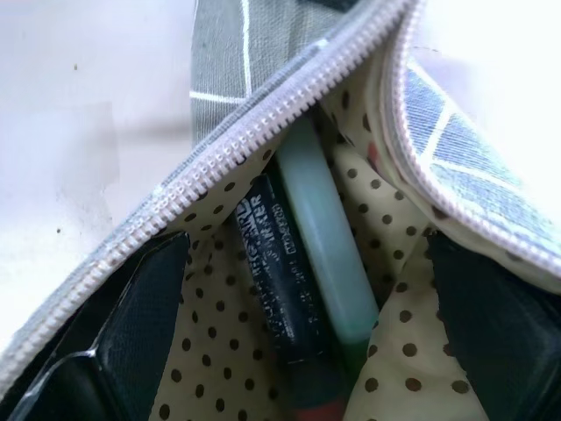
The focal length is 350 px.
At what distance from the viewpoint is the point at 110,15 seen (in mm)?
143

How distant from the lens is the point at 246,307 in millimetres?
118

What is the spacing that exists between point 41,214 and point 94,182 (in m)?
0.024

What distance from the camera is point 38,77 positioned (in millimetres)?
141

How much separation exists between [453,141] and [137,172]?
11.2 centimetres

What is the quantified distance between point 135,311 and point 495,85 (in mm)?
149

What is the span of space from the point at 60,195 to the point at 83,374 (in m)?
0.102

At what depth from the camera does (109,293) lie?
65 mm

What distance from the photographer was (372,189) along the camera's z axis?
11.5 centimetres

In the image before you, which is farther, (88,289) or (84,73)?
(84,73)

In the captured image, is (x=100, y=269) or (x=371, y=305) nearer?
(x=100, y=269)

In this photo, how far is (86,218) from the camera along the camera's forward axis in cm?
13.4

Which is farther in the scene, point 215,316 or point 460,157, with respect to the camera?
point 215,316

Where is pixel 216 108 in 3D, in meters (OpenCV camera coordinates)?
(-0.021, -0.036, 0.123)

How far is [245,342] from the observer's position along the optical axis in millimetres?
118

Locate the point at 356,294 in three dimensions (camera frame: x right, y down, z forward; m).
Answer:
(0.025, 0.026, 0.109)

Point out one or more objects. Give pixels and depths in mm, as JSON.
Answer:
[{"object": "pouch", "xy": [263, 104], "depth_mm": 64}]

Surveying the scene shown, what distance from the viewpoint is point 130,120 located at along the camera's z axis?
0.138 meters
